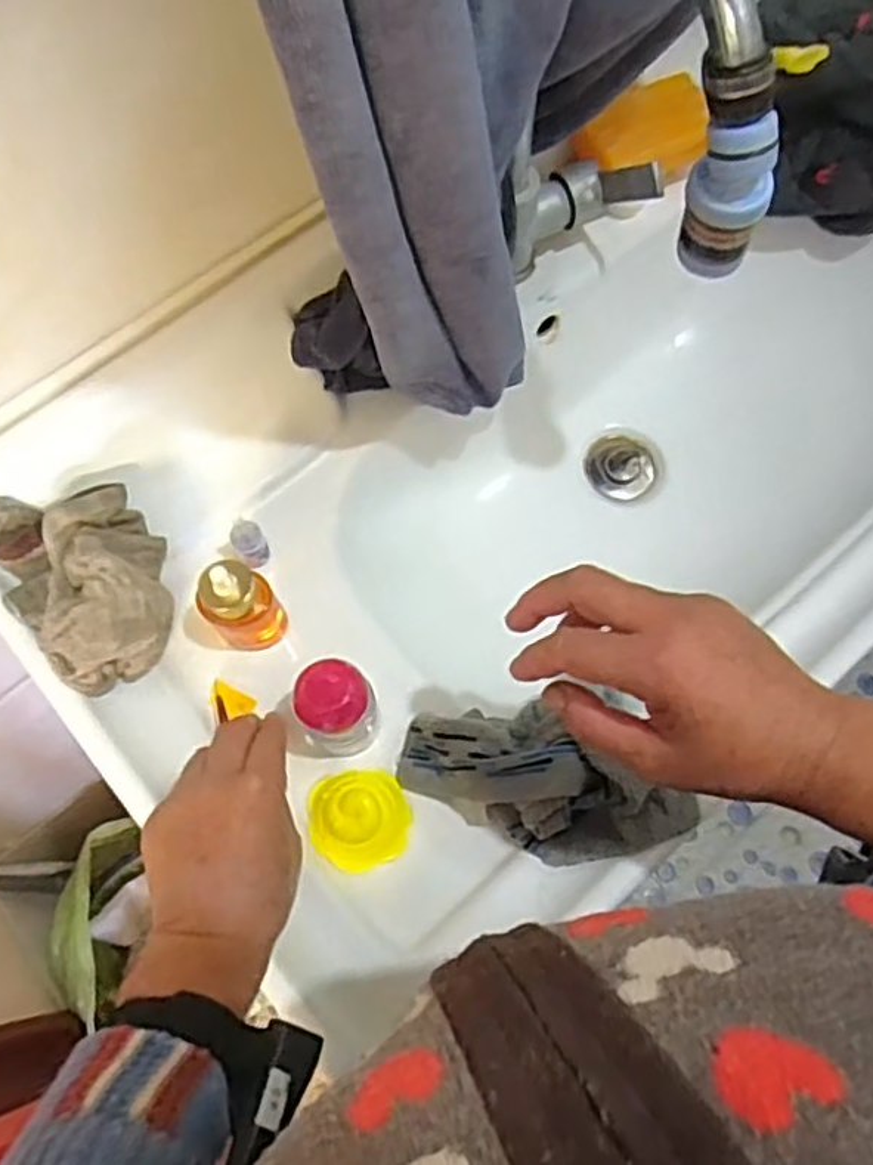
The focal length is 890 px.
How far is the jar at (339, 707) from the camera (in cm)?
55.8
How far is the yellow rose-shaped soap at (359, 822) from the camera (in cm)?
55.5
